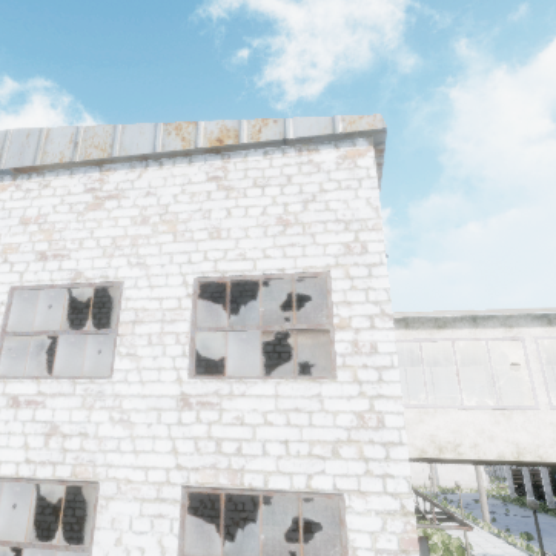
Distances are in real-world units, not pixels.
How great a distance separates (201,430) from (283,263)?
12.0 feet

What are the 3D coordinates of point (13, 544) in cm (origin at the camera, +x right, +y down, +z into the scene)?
(-502, 499, 929)

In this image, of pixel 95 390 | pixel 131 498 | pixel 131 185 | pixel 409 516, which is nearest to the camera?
pixel 409 516

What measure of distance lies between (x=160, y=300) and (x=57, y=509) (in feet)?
41.6

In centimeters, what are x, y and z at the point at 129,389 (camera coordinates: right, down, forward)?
(-302, 222, 990)

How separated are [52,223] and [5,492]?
13057 mm

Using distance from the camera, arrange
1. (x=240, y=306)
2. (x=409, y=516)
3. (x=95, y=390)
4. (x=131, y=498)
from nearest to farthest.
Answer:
(x=409, y=516), (x=131, y=498), (x=95, y=390), (x=240, y=306)

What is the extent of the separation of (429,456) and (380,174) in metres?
6.56

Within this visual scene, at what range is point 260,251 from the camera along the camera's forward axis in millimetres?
10497

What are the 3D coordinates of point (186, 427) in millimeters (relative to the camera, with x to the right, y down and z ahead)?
(-1782, 2817, 9546)

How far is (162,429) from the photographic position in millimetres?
9584

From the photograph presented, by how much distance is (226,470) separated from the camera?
9.23m

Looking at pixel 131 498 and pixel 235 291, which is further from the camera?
pixel 235 291

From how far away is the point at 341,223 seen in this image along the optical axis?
10.5 m

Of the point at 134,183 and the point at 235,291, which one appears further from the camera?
the point at 235,291

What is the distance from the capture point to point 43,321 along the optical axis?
20830 millimetres

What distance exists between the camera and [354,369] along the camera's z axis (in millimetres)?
9523

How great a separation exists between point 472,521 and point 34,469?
40.0m

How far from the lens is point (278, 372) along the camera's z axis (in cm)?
1897

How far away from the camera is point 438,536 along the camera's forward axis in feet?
104

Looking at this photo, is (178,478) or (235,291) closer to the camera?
(178,478)

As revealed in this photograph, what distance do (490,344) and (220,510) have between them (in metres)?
10.5

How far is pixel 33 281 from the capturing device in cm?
1097
